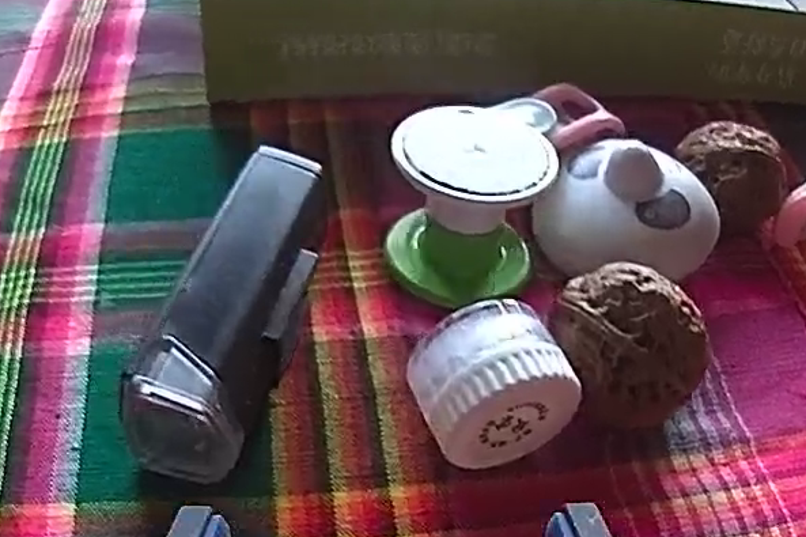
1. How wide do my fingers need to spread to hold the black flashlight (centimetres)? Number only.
2.3
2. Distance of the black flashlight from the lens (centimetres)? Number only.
13.5
